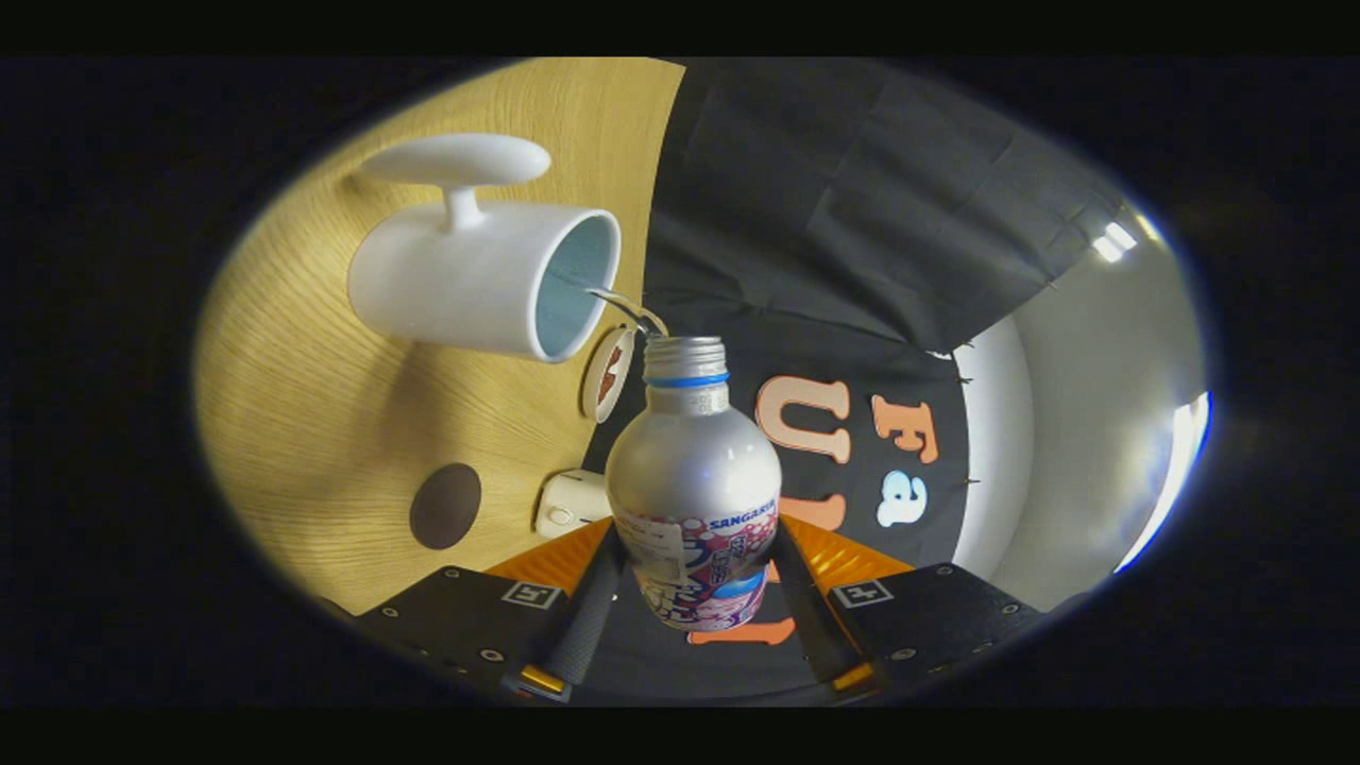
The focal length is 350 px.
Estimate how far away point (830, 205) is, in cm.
63.0
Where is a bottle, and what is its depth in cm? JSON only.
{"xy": [692, 469], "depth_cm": 10.3}
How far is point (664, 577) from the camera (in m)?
0.115
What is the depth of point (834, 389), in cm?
92.9
